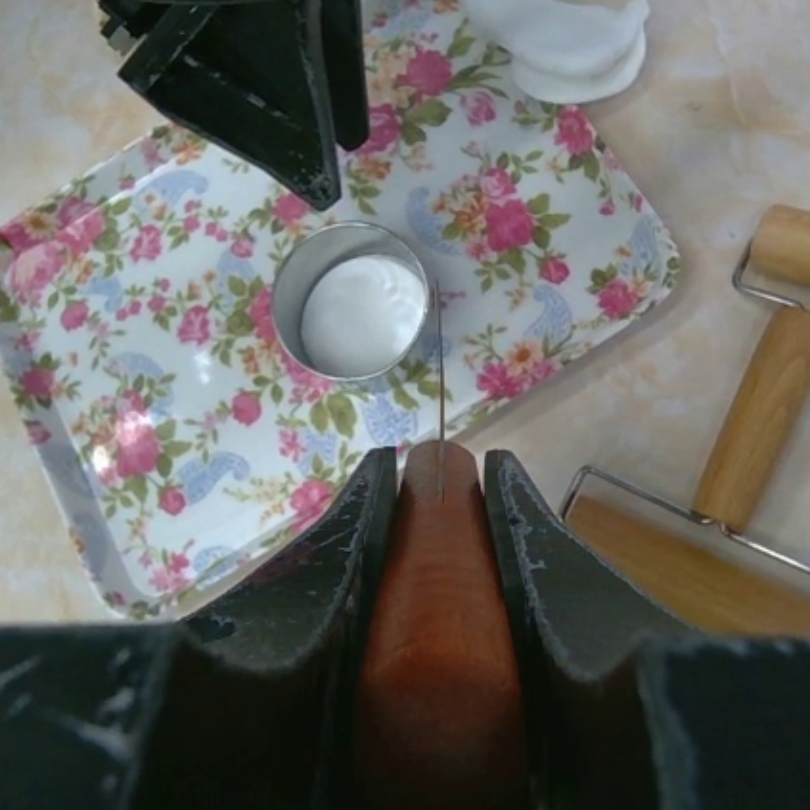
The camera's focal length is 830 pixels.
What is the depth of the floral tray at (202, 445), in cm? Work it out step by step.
Physical size: about 30.3 cm
Edges: (38, 455), (575, 108)
Size in the image = sqrt((575 - 38)^2 + (455 - 108)^2) = 639 px
Depth = focal length * physical size / size in the image = 830 * 30.3 / 639 = 39.4 cm
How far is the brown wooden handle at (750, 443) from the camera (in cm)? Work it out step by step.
Physical size: about 8.8 cm
Edges: (718, 519), (806, 313)
Size in the image = sqrt((806 - 718)^2 + (519 - 313)^2) = 224 px
Depth = focal length * physical size / size in the image = 830 * 8.8 / 224 = 32.6 cm
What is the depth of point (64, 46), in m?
0.454
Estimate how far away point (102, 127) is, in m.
0.437
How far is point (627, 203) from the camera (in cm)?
37.7
